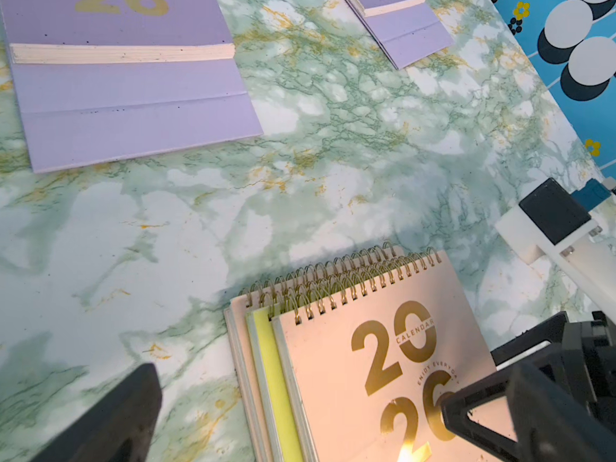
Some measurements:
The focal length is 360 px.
### Which way is the peach-beige bottom calendar @ (243, 316) from the gripper, left or right?
Left.

### Would the hand remain short of the peach-beige bottom calendar @ (243, 316) following a 20 centimetres forward move along its axis?
No.

